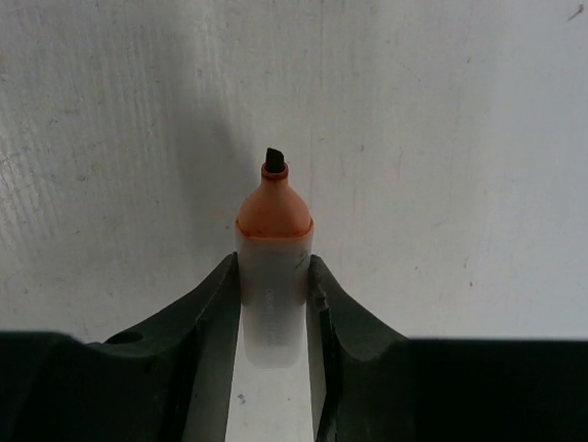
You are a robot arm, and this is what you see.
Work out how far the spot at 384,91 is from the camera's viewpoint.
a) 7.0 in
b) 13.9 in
a) 7.0 in
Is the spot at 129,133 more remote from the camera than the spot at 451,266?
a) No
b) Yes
a) No
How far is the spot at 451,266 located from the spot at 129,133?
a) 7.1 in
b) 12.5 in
a) 7.1 in
